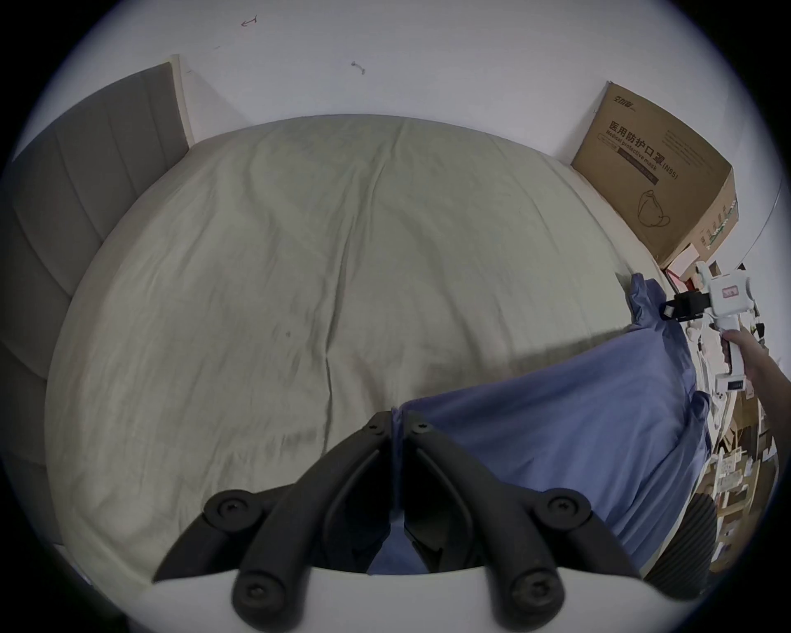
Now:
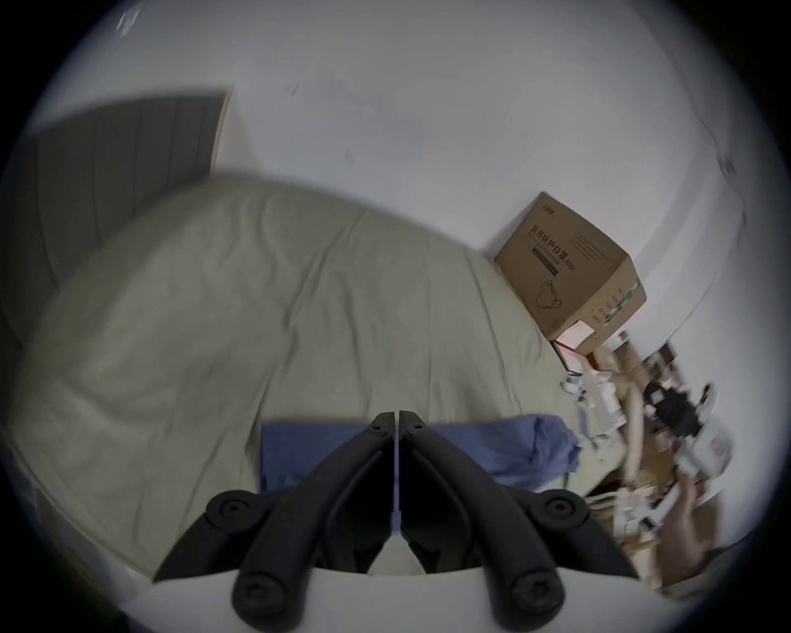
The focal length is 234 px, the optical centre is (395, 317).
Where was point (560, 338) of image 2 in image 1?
[671, 265]
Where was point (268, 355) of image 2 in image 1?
[291, 449]
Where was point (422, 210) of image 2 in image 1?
[475, 113]
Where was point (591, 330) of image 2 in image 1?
[697, 255]
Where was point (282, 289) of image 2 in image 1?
[293, 272]
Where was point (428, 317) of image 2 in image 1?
[561, 262]
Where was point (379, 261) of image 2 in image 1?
[455, 179]
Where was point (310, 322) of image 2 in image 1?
[366, 333]
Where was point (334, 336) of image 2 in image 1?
[427, 356]
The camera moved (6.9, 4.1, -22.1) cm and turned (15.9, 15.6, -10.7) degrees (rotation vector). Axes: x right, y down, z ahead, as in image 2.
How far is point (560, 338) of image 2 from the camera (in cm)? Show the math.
In image 1: (671, 265)
Lens distortion: too large to triangulate
Depth by eye: about 84.8 cm
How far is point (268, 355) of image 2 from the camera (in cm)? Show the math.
In image 1: (291, 449)
Lens distortion: too large to triangulate
Depth by eye: about 29.5 cm
